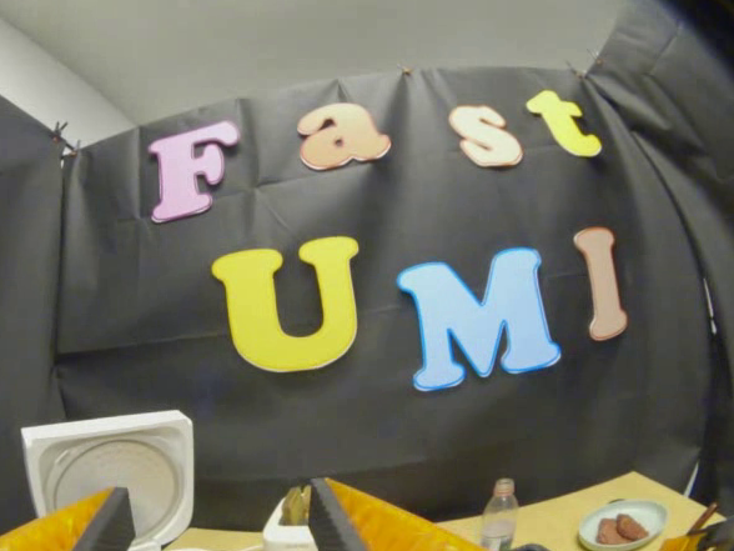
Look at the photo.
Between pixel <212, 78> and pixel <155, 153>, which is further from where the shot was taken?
pixel <212, 78>
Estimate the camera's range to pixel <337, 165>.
41.6 in
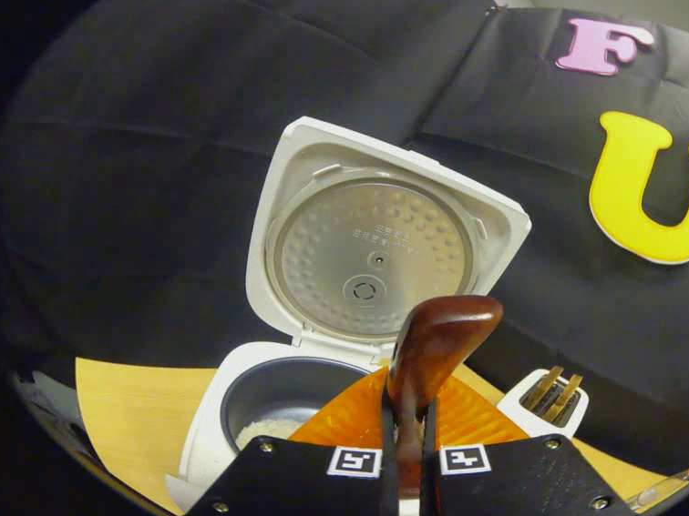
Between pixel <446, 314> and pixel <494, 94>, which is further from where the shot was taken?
pixel <494, 94>
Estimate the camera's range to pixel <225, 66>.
21.4 in
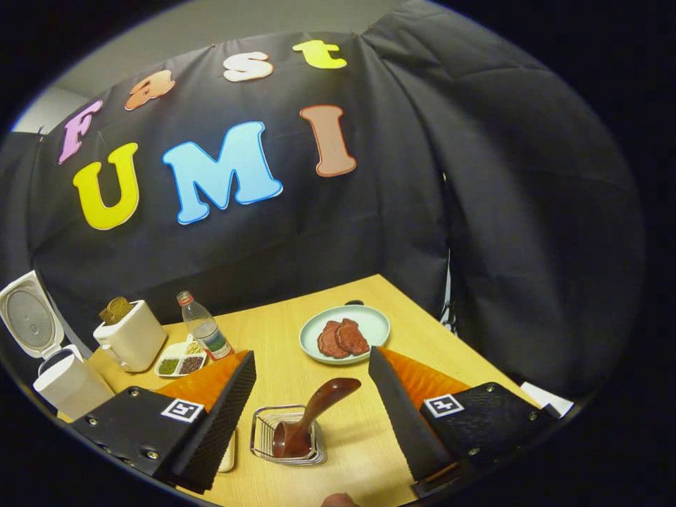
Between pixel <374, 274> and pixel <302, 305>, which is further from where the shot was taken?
pixel <374, 274>
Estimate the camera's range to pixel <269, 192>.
26.2 in
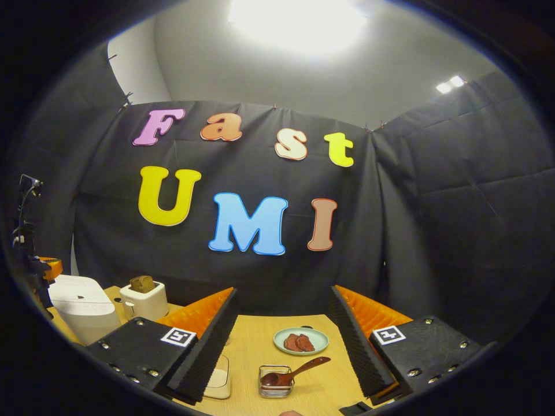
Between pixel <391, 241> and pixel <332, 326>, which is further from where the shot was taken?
pixel <391, 241>
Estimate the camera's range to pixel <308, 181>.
38.6 in
